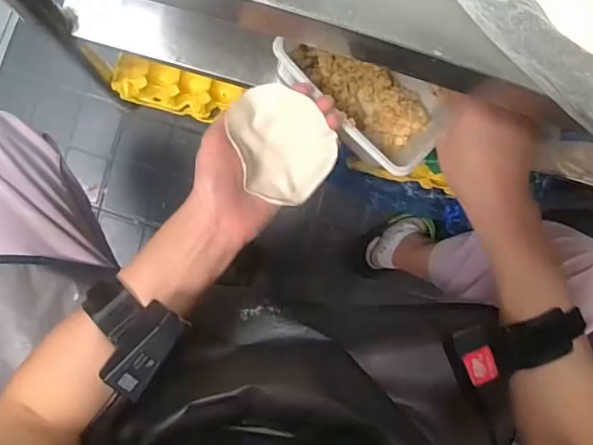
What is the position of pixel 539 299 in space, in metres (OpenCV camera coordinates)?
(0.170, 0.060, 0.341)

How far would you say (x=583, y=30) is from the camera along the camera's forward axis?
22.4 centimetres

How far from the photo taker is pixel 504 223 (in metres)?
0.352

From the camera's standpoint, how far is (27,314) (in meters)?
0.419

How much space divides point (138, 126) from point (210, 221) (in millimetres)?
616

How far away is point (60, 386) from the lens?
31.9cm

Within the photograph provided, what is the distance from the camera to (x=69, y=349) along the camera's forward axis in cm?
33.6

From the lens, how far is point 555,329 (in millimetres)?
335

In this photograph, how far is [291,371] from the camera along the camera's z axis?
43.9cm

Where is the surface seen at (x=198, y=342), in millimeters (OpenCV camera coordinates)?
(-94, 118, 492)

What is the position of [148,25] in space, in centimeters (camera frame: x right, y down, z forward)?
(-16.1, -20.3, 51.0)

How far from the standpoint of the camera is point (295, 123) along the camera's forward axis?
0.436 meters

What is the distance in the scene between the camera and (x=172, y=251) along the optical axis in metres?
0.380
